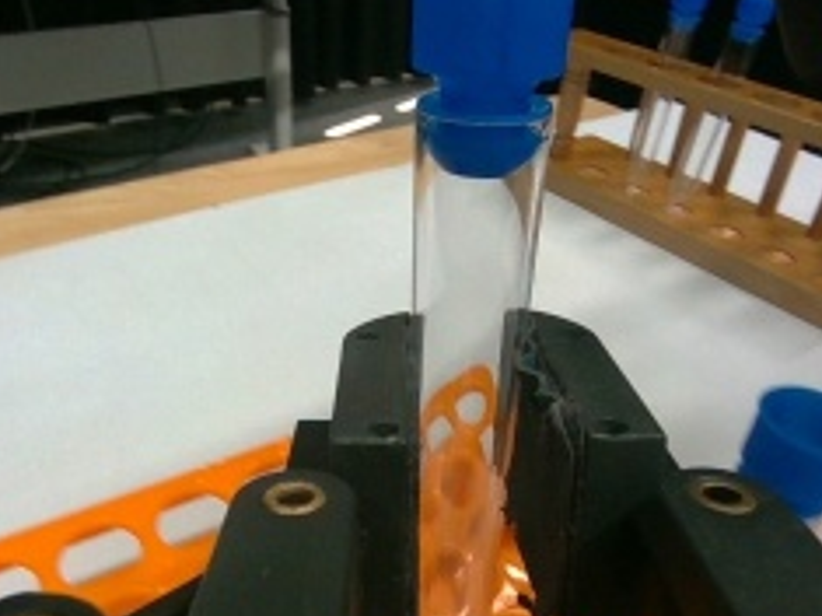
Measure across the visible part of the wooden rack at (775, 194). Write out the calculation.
Actual size ≈ 9.1 cm
Opposite edges: (746, 289), (806, 98)
Size in the image = sqrt((806 - 746)^2 + (289 - 98)^2) = 200 px
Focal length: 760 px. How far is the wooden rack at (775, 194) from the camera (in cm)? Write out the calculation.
Depth = focal length * actual size / size in the image = 760 * 9.1 / 200 = 34.6 cm
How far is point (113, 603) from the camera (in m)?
0.16
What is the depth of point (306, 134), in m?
2.17
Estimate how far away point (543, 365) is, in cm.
8.9
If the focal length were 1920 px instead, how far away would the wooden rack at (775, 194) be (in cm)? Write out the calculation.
Depth = focal length * actual size / size in the image = 1920 * 9.1 / 200 = 87.4 cm
